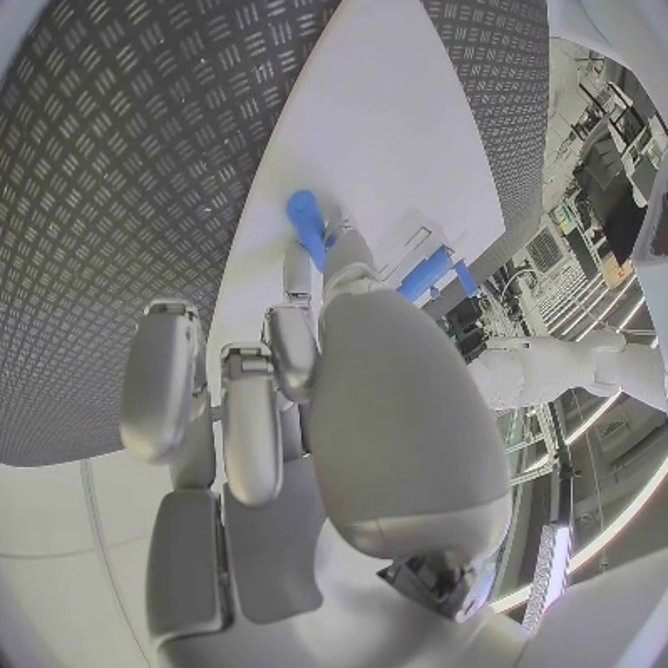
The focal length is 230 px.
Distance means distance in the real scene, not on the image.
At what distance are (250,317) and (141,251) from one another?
92mm

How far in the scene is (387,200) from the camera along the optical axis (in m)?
0.129

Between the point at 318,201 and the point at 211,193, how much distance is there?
5.3 cm

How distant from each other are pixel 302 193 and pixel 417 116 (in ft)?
0.218

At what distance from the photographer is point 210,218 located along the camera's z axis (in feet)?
0.297

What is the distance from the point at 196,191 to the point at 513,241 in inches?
22.69

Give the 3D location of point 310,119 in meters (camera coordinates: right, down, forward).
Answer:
(-0.010, -0.067, 0.072)

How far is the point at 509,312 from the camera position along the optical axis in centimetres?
70.0

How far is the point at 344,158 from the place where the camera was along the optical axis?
93 millimetres

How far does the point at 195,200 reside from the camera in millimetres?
79

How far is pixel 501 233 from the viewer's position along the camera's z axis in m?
0.307

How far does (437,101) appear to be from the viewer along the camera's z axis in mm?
82

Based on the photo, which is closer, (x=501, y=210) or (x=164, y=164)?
(x=164, y=164)

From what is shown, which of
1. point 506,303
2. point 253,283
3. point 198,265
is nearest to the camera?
point 198,265

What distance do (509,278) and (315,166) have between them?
33.53 inches

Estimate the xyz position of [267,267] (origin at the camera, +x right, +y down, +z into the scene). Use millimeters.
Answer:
(-41, -32, 132)

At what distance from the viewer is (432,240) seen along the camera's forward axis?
17.2cm

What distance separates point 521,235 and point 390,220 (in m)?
0.480

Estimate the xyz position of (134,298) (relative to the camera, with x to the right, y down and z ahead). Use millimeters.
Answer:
(-113, -14, 99)

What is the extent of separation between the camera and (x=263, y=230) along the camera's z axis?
10.8 cm

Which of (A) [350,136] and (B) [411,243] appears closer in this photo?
(A) [350,136]

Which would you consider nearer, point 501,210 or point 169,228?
point 169,228

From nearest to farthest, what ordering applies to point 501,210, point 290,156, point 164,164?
point 164,164 < point 290,156 < point 501,210
